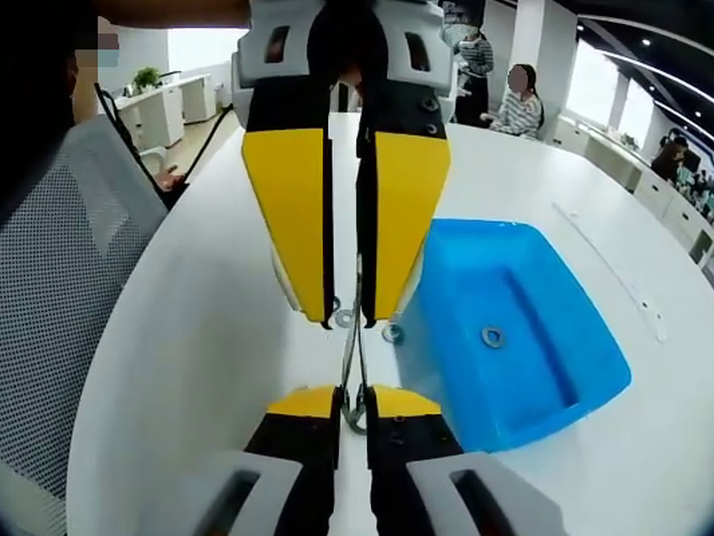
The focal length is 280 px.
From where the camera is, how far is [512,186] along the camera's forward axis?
41.4 centimetres

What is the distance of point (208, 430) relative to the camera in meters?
0.13

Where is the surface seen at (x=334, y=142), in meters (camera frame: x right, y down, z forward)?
(-0.042, -0.228, 0.480)

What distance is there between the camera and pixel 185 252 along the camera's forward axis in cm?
24.0

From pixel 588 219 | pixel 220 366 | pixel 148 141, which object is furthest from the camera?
pixel 148 141

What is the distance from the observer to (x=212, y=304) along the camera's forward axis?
7.86 inches

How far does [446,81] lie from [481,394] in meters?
0.13

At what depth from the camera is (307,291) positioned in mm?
68

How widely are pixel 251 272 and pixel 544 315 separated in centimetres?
25.3

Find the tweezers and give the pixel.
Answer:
(355, 381)

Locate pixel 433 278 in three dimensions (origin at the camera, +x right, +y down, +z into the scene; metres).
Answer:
(0.051, 0.007, 0.185)

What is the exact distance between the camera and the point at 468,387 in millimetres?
133

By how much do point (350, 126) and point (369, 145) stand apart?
1.892 feet

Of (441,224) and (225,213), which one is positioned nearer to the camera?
(441,224)

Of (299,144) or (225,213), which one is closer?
(299,144)

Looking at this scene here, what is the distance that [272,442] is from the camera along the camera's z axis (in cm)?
6.5

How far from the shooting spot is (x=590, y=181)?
1.800 ft

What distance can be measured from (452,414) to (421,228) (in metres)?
0.14
